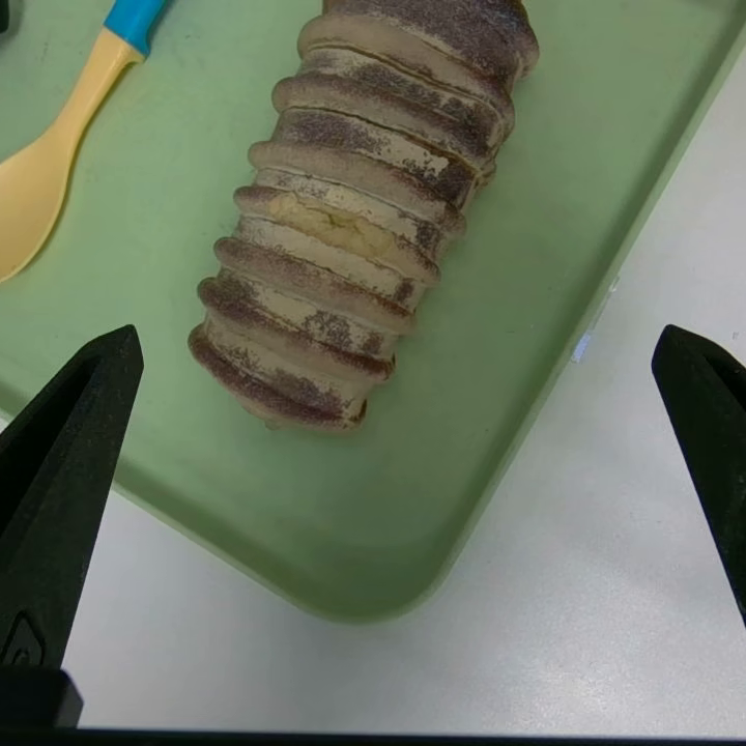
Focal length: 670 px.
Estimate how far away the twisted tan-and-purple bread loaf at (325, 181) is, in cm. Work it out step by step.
True span ≈ 6.5 cm
Edges: (251, 149), (455, 237)
Span in pixels = √((455 - 251)² + (237 - 149)²) = 222 px
Distance = focal length × true span / span in pixels = 670 × 6.5 / 222 = 19.6 cm
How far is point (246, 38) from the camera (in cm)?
23.7
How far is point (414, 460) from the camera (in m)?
0.219
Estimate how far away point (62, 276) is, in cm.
24.5
